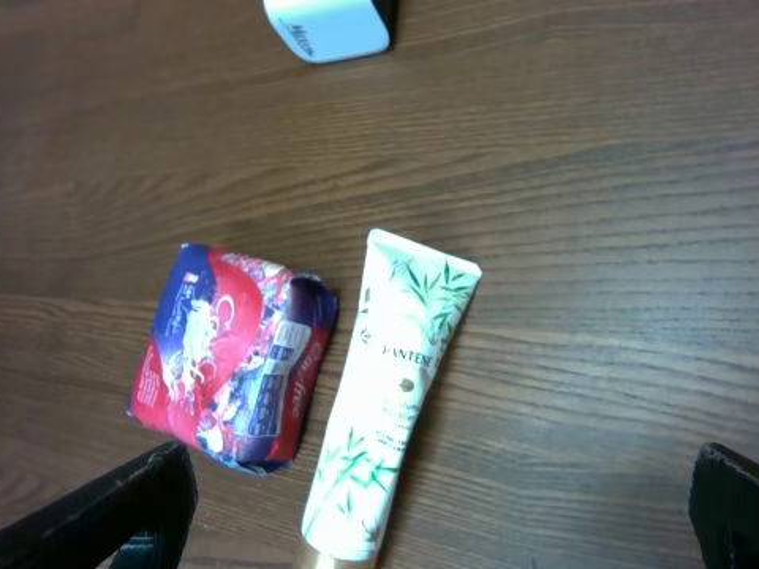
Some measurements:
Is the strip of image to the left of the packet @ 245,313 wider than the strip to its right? no
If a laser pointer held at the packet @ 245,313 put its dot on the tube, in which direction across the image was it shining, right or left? right
